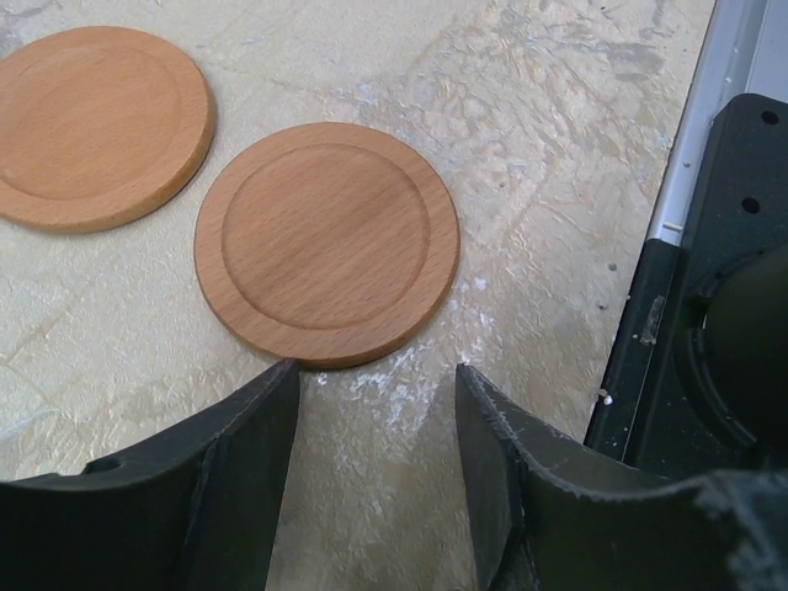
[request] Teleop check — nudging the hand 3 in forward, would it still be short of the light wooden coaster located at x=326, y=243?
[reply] No.
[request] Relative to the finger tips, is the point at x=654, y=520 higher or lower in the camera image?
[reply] Lower.
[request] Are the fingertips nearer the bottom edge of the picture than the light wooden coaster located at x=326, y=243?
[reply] Yes.
